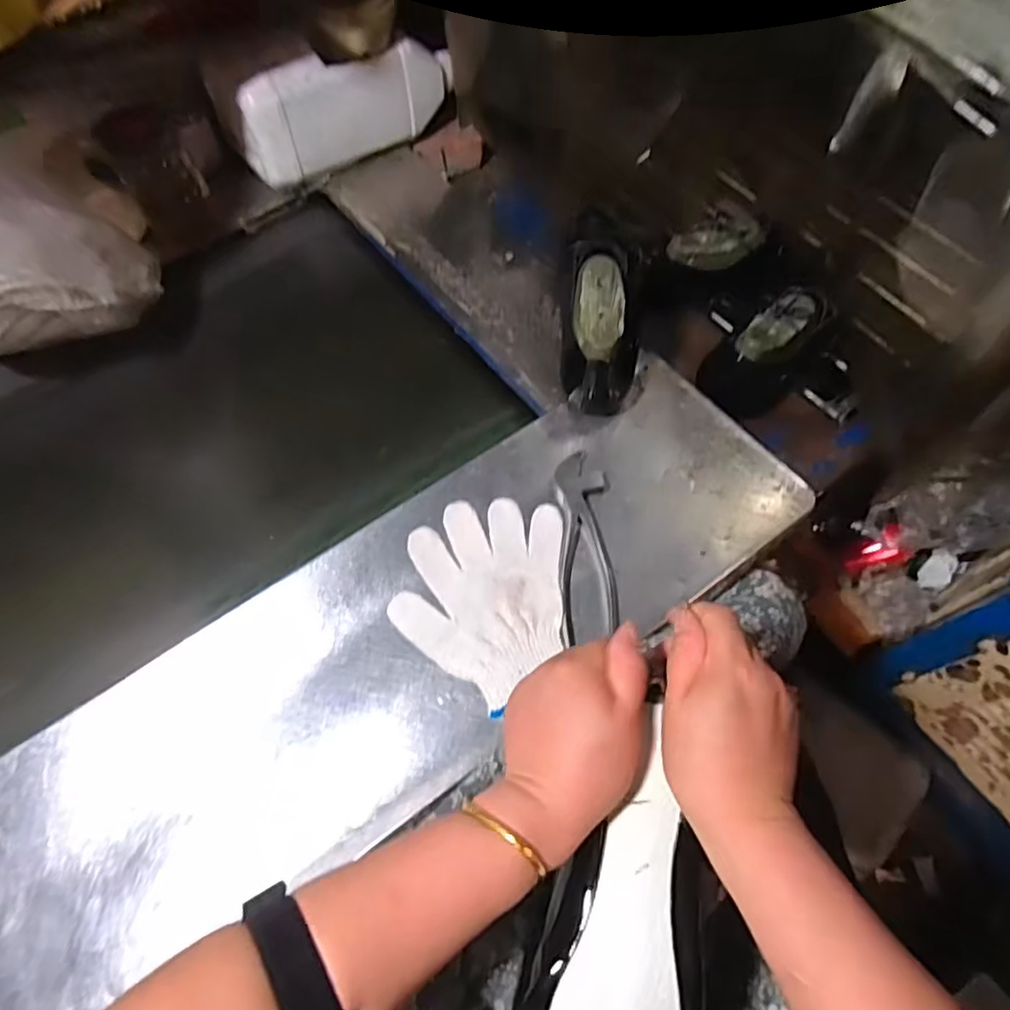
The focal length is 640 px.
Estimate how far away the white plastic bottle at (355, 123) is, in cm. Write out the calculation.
Opposite edges: (243, 142), (448, 64)
Physical size: about 27.5 cm
Size in pixels = sqrt((448 - 243)^2 + (142 - 64)^2) = 219 px
Depth = focal length * physical size / size in pixels = 640 * 27.5 / 219 = 80.4 cm
